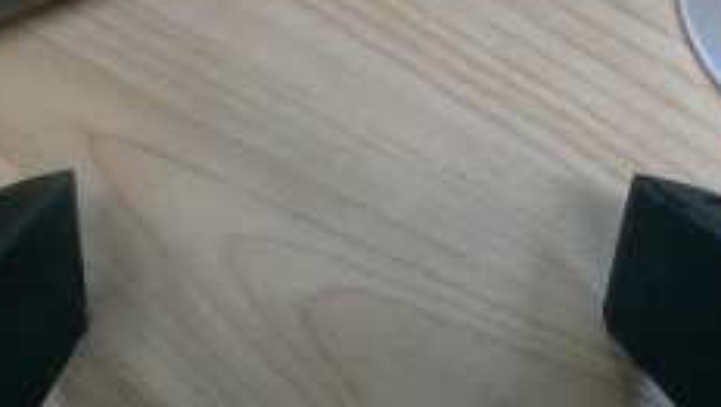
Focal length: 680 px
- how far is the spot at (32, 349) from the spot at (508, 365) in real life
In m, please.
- ~0.065 metres
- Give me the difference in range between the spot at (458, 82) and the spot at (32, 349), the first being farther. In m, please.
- Looks like 0.052 metres.
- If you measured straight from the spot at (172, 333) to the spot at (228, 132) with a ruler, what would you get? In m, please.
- approx 0.036 metres
